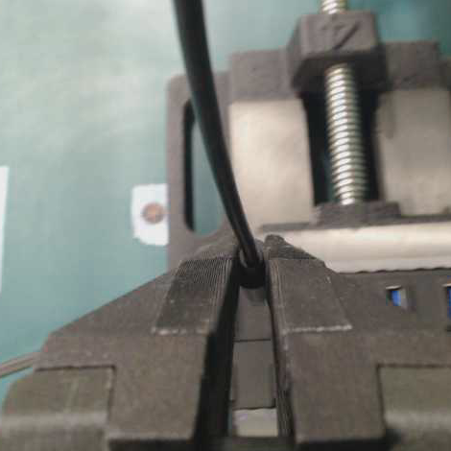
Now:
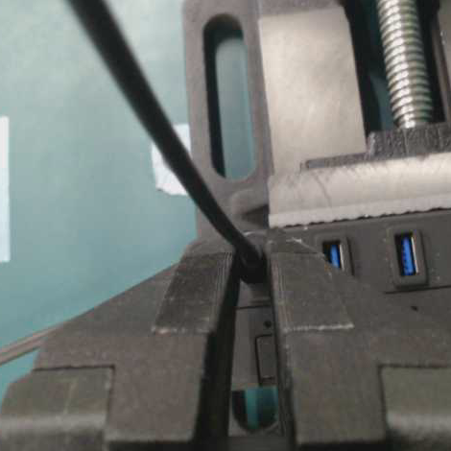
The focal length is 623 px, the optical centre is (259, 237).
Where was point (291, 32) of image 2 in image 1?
[257, 117]
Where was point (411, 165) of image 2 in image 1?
[346, 235]
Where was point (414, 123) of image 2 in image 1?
[351, 200]
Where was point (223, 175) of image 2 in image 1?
[193, 230]
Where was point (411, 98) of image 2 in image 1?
[350, 180]
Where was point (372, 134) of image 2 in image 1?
[317, 207]
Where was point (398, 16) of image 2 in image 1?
[344, 113]
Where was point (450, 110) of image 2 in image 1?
[381, 192]
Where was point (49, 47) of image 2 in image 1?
[49, 110]
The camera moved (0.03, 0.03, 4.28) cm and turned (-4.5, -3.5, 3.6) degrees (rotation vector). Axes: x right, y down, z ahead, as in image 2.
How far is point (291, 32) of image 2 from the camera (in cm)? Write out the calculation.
Same point in image 1: (257, 117)
Lens distortion: small
Without the rotation = (257, 117) rotated by (4.5, 3.5, -3.6) degrees = (286, 64)
Parallax in y = 64 - 32 = 32 px
Pixels from centre = 64 - 237 = -173 px
Depth = (focal length * move down - pixels from centre * move ahead) / parallax = (623 * 0.03 - (-173) * 4.28) / 32 = (18.69 - (-740.44)) / 32 = 759.13 / 32 = 23.7 cm
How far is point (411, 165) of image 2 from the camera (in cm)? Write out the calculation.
Same point in image 1: (346, 235)
Lens distortion: small
Without the rotation = (346, 235) rotated by (4.5, 3.5, -3.6) degrees = (384, 179)
Parallax in x = 384 - 411 = -27 px
Pixels from centre = 384 - 259 = 125 px
Depth = (focal length * move right - pixels from centre * move ahead) / parallax = (623 * 0.03 - 125 * 4.28) / (-27) = (18.69 - 535) / (-27) = -516.31 / (-27) = 19.1 cm
